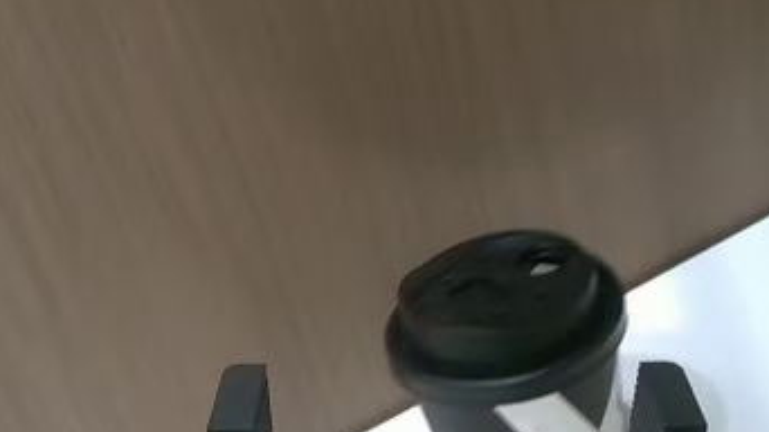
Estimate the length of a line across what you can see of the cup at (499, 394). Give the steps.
True span ~ 7.1 cm
Endpoints: (418, 396), (618, 393)
Span in the image = sqrt((618 - 418)**2 + (396 - 393)**2) = 200 px
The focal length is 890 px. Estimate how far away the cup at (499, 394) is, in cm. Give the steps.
Distance from the camera = focal length * true span / span in the image = 890 * 7.1 / 200 = 31.6 cm
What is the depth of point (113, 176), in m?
0.350
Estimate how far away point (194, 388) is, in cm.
39.2
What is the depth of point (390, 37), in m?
0.387
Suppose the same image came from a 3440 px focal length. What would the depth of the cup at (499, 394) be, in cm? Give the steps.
Distance from the camera = focal length * true span / span in the image = 3440 * 7.1 / 200 = 122.1 cm
